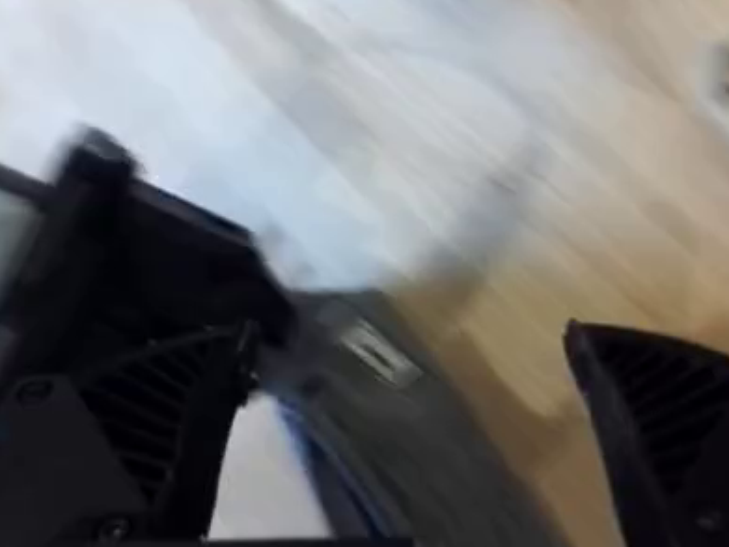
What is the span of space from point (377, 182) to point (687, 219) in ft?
0.528

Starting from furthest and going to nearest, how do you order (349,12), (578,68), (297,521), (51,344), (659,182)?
(349,12)
(297,521)
(578,68)
(659,182)
(51,344)

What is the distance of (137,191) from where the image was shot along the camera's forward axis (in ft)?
0.786

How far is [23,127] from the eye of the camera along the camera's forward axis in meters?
0.515

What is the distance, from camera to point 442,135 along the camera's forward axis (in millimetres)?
366

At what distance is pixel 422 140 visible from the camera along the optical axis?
14.63 inches

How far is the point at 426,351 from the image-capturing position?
0.350 metres

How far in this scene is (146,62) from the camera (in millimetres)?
471

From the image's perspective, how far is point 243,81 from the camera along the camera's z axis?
1.419 ft

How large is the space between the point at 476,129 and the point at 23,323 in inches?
9.22

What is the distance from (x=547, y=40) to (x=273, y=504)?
289 millimetres

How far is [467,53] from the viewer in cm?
36.8

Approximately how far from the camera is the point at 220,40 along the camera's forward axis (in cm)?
44.6

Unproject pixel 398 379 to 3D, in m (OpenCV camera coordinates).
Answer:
(0.016, 0.051, 0.323)

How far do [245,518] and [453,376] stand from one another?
147mm

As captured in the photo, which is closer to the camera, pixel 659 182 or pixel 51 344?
pixel 51 344

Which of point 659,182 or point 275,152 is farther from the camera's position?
point 275,152

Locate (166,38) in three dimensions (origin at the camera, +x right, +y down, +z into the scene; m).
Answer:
(-0.131, -0.157, 0.467)

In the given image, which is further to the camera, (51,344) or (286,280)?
(286,280)

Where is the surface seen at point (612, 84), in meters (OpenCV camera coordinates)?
(0.122, -0.093, 0.330)

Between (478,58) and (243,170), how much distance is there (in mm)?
155

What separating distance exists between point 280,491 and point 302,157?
191 millimetres

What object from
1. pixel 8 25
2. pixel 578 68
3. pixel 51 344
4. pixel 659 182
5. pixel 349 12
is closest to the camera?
pixel 51 344
